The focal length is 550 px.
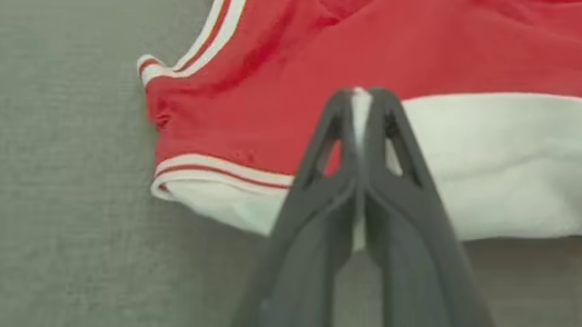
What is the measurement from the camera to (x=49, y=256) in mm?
184

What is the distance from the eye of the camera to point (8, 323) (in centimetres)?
16.9

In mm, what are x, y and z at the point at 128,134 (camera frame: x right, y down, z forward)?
(-64, -12, 223)

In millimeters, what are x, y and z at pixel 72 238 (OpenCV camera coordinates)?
(-69, 23, 189)

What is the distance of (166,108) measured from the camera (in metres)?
0.227

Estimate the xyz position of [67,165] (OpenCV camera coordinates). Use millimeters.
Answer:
(-80, 0, 208)

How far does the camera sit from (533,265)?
0.678 feet

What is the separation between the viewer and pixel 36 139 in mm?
215

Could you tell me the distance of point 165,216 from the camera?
0.649 ft

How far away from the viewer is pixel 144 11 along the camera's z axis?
0.291 metres

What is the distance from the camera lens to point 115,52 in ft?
0.851

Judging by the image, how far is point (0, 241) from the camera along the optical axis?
0.185 metres
